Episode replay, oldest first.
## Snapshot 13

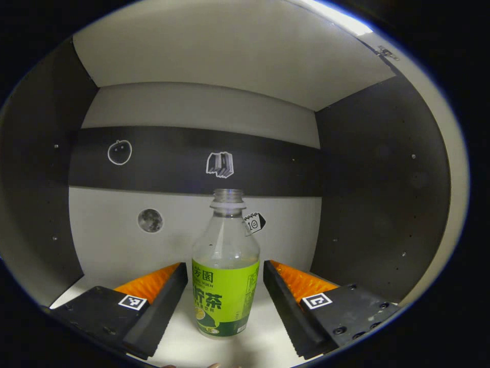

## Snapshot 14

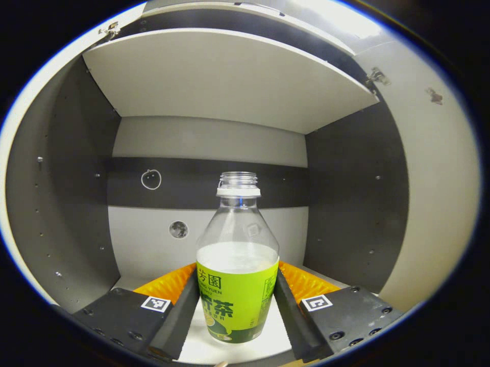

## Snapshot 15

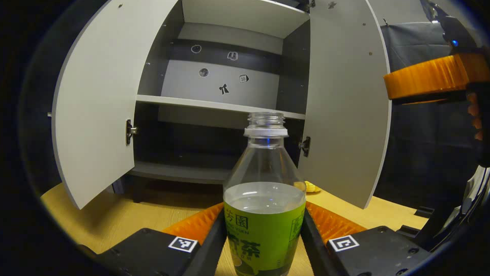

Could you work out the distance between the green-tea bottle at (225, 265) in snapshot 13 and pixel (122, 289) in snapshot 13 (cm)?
8.6
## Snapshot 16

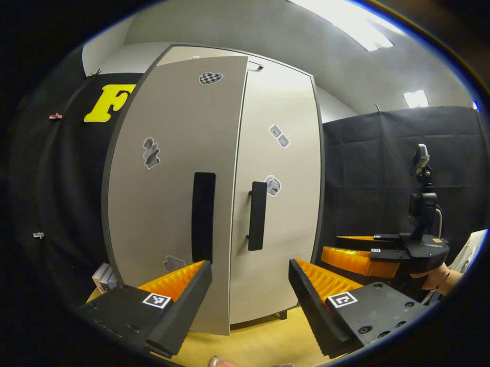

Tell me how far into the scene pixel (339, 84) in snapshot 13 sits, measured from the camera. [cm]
21.8
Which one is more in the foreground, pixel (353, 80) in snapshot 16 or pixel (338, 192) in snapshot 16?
pixel (338, 192) in snapshot 16
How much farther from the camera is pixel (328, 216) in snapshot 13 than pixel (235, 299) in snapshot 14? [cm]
22.7
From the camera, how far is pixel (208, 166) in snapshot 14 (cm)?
33.9
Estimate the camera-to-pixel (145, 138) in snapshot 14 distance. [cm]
29.9
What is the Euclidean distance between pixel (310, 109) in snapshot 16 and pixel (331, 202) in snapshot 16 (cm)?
84.6
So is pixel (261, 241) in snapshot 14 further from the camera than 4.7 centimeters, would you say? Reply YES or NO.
YES.
